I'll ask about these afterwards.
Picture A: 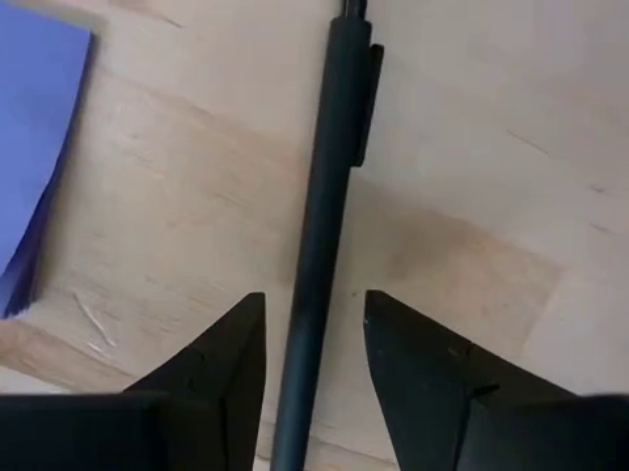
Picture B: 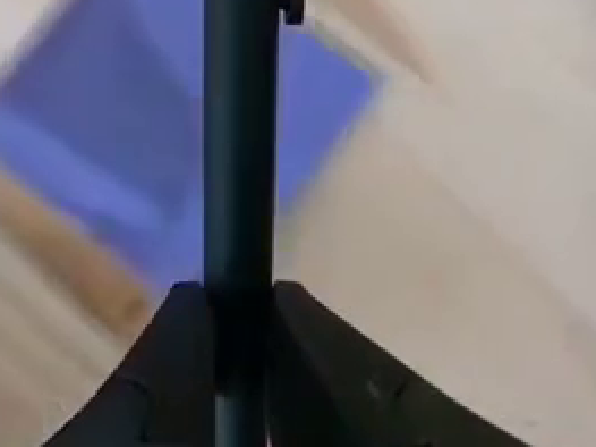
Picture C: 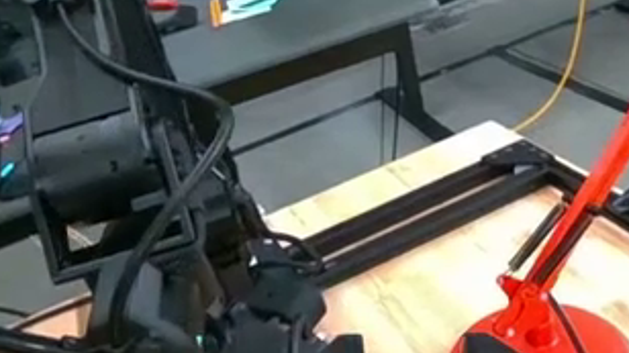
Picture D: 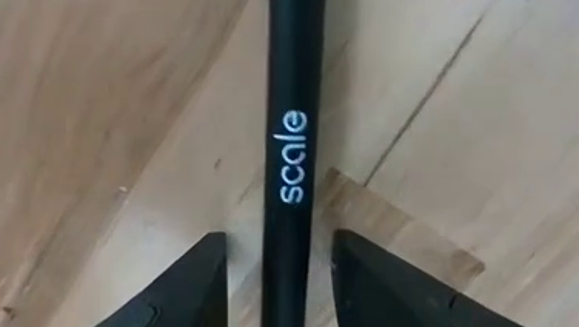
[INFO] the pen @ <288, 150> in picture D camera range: 9.2cm
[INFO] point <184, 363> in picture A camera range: 6.6cm
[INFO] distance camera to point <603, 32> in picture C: 338.1cm
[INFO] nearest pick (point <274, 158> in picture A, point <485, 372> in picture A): point <485, 372> in picture A
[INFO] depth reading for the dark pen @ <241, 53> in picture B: 9.3cm
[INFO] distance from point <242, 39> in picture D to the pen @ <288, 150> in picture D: 2.2cm
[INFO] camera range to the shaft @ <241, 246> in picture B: 9.9cm
